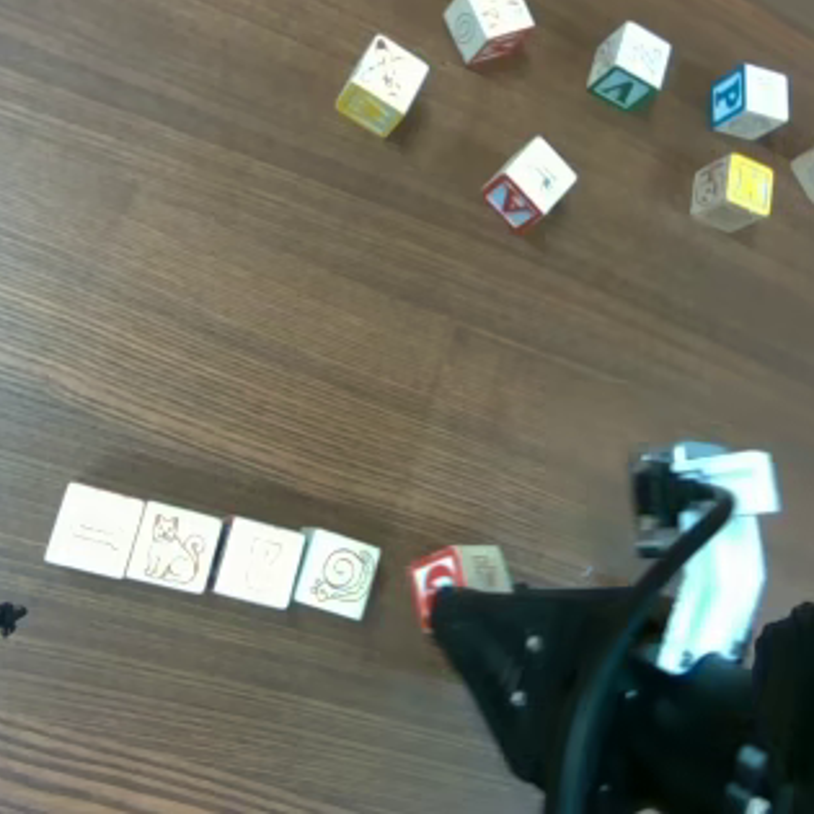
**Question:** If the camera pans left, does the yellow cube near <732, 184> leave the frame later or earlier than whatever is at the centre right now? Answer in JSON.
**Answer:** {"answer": "earlier"}

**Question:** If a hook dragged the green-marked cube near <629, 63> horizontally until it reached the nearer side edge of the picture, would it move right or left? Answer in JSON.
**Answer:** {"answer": "right"}

